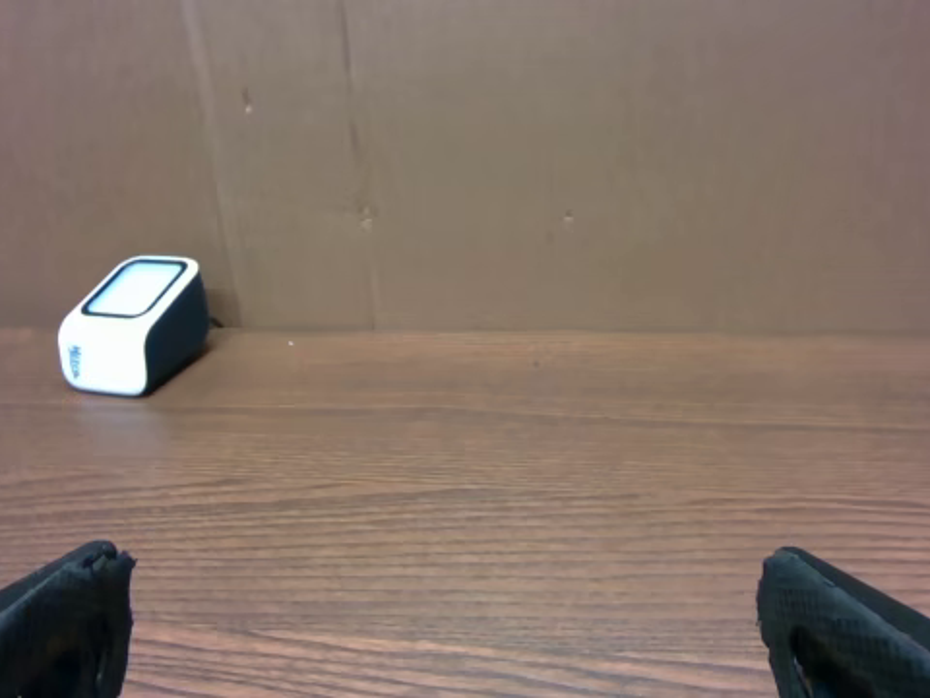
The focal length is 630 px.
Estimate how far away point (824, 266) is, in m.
0.583
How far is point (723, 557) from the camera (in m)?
0.346
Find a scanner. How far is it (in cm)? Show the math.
Position in the image: (132, 324)
Endpoints: (77, 388), (199, 271)
Span in pixels = √((199 - 77)² + (388 - 271)²) = 169 px
True span ≈ 14.4 cm
Distance = focal length · true span / span in pixels = 630 · 14.4 / 169 = 53.7 cm
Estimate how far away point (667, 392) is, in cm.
51.4
